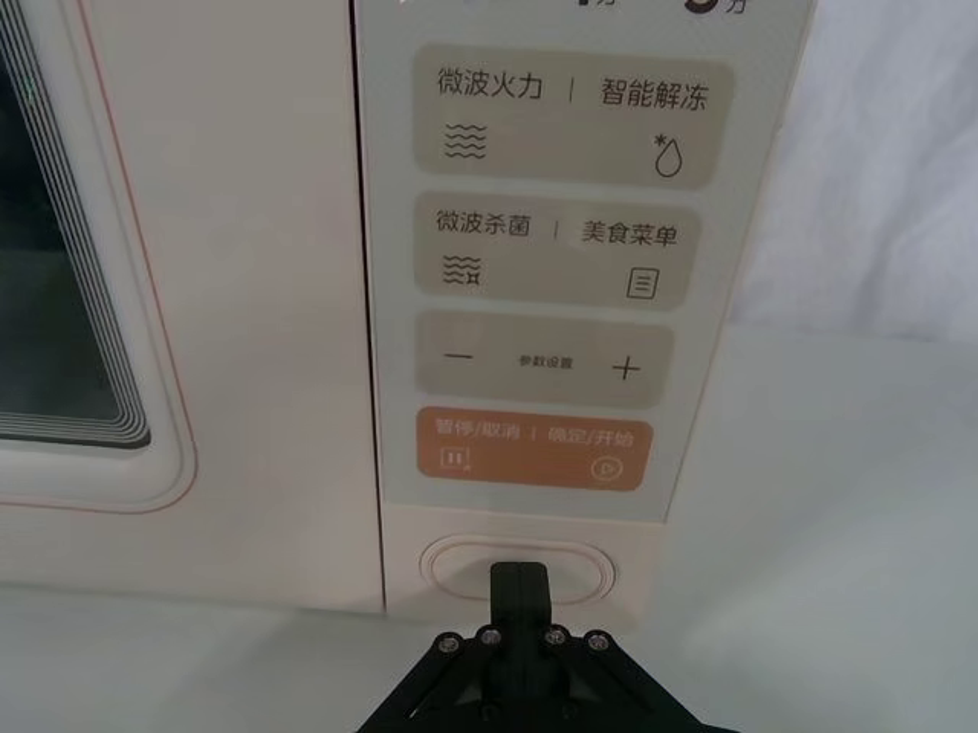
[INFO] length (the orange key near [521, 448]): 5.9 cm.
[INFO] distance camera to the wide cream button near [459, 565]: 17.8 cm.
